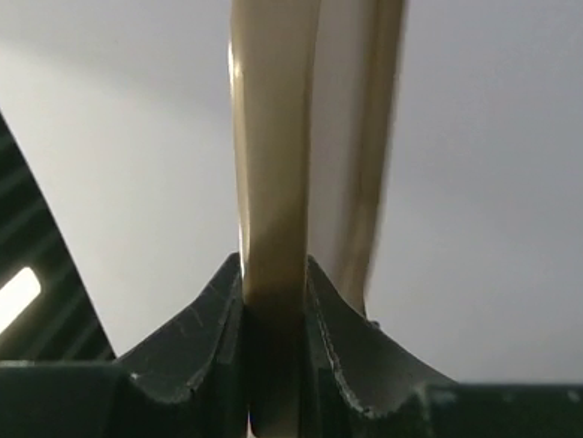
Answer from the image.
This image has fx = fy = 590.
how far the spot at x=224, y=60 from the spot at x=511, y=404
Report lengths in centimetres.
68.9 cm
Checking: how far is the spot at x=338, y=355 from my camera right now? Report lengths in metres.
0.085 m
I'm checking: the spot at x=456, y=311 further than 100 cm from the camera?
no
